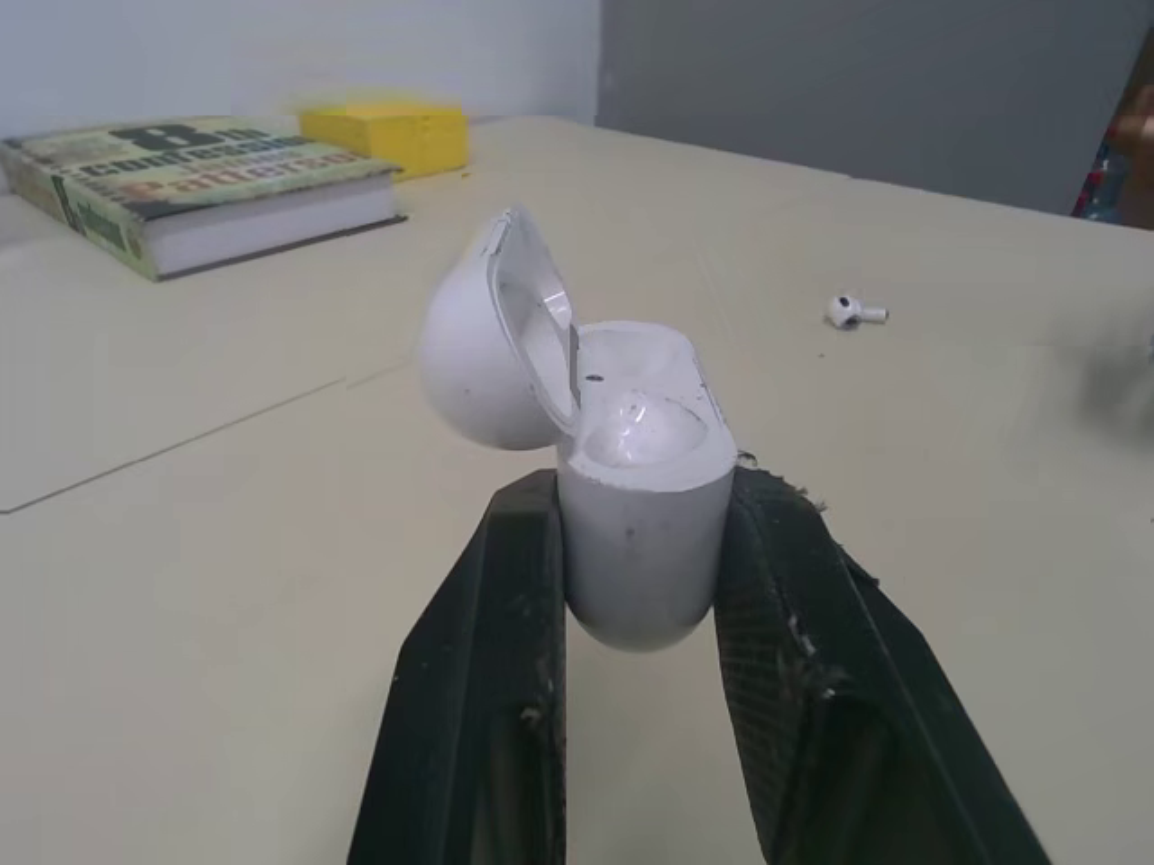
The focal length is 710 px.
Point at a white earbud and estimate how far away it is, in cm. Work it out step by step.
Pixel: (848, 314)
Edges: (826, 312), (888, 312)
Apparent size = 888 − 826 = 62 px
Physical size ≈ 3.1 cm
Distance from the camera = focal length × physical size ÷ apparent size = 710 × 3.1 ÷ 62 = 35.5 cm
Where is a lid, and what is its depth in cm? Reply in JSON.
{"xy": [498, 337], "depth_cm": 7.6}
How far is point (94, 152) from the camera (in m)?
0.480
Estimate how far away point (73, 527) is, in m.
0.215
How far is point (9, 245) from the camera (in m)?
0.420
